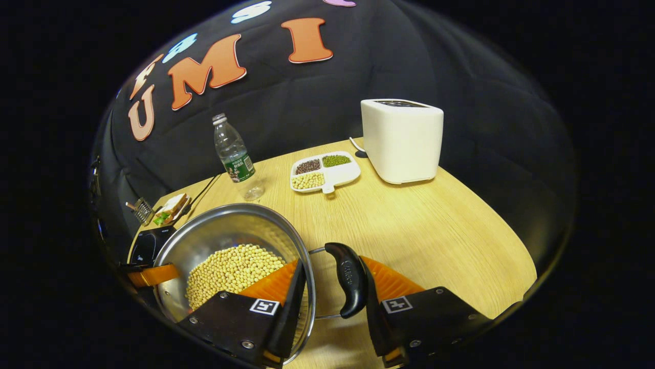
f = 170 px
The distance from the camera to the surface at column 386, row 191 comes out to 278mm.
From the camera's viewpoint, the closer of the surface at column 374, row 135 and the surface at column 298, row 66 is the surface at column 374, row 135.
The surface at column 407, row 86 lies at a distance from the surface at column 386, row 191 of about 582mm.
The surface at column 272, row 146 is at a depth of 583mm.
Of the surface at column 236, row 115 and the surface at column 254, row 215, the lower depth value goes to the surface at column 254, row 215.
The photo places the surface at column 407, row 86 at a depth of 500mm.
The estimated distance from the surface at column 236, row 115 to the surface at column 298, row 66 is 300mm.
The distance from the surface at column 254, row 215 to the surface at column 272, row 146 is 467mm.
